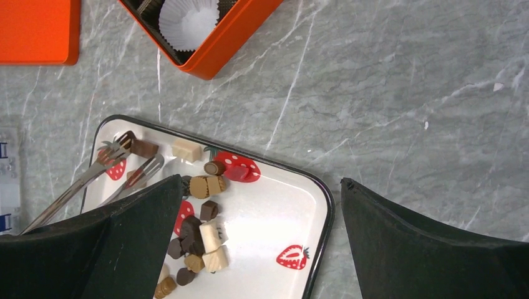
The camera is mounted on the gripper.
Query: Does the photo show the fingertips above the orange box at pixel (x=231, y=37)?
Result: No.
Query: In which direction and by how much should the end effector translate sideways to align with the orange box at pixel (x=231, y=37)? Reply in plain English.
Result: Measured sideways from the fingers, the position of the orange box at pixel (x=231, y=37) is 4.0 centimetres to the left.
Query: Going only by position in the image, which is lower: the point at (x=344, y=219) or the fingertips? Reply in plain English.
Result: The point at (x=344, y=219) is lower in the image.
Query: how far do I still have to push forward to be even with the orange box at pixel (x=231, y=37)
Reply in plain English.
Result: The forward offset of the orange box at pixel (x=231, y=37) from the gripper's fingertips along the gripper's pointing direction is 21.9 centimetres.
